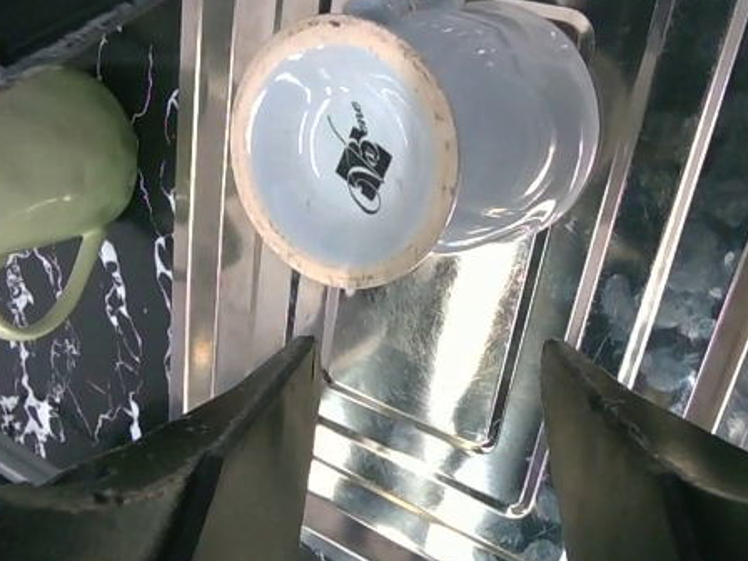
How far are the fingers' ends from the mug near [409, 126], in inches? 2.0 inches
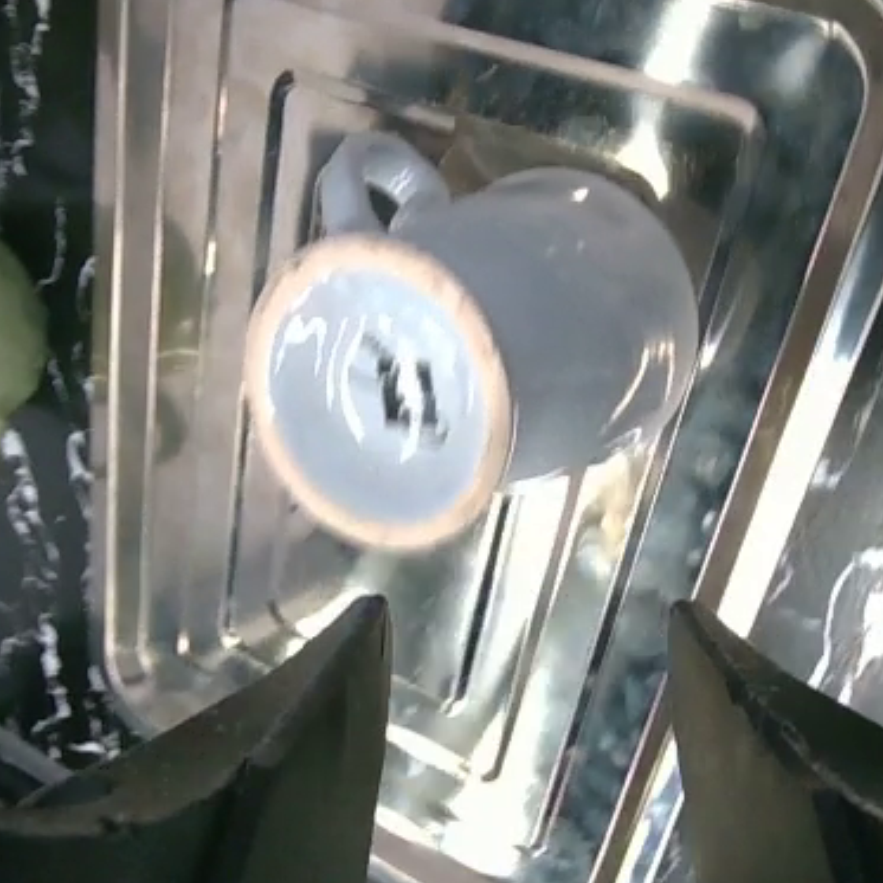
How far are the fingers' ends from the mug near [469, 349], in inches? 2.2 inches
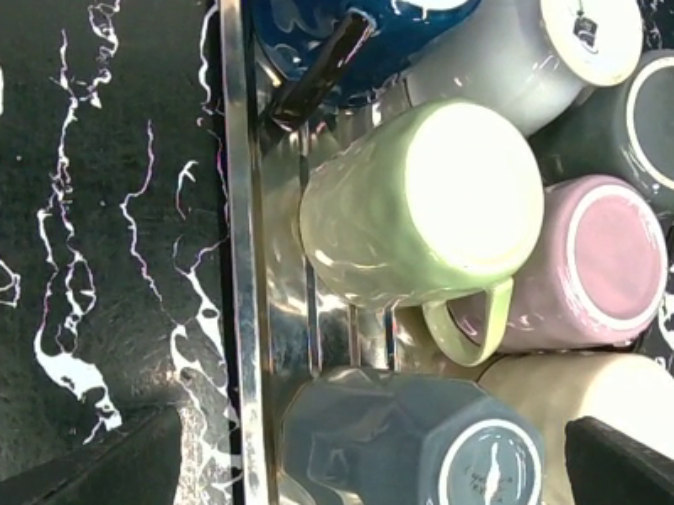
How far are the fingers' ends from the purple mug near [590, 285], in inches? 7.6 inches
